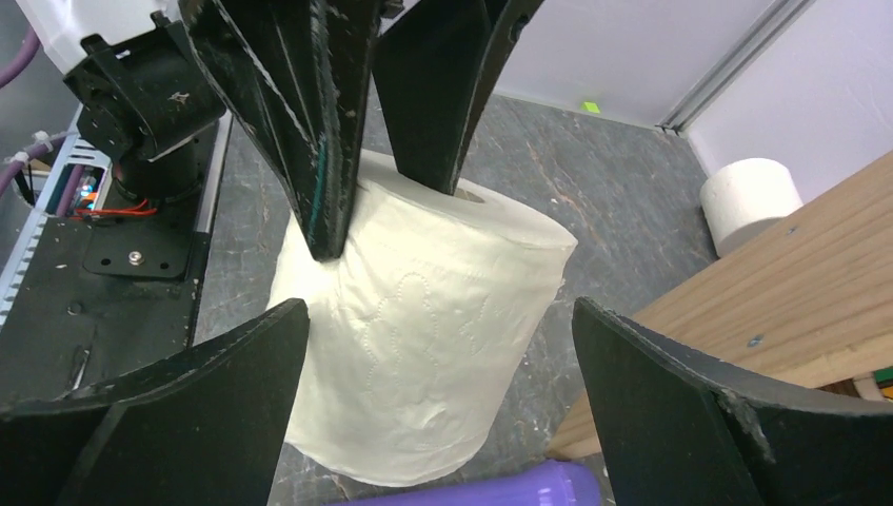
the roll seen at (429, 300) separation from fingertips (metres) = 0.012
